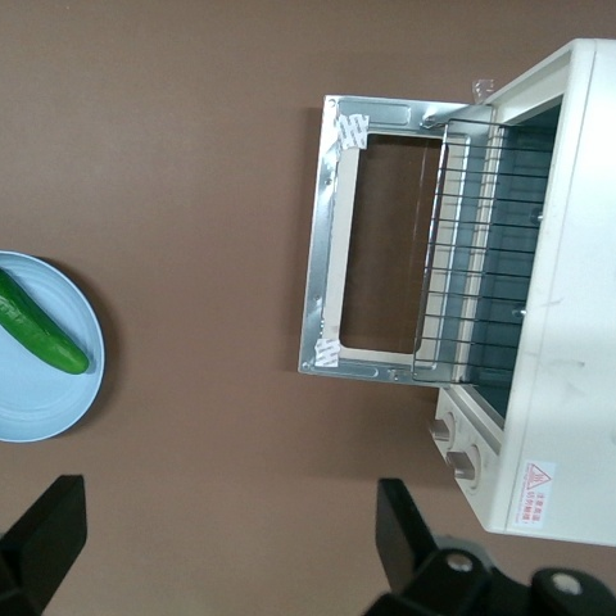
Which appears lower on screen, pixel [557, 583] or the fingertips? Pixel [557, 583].
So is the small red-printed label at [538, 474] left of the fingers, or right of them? Right.
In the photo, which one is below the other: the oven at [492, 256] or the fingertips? The fingertips.
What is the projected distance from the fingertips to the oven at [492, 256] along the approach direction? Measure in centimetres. 34.4 cm.
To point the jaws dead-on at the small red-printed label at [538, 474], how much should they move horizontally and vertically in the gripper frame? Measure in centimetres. Right 20.6 cm and down 9.5 cm.
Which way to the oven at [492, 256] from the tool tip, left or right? Right.
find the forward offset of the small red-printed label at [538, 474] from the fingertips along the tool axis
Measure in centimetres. 19.8 cm.
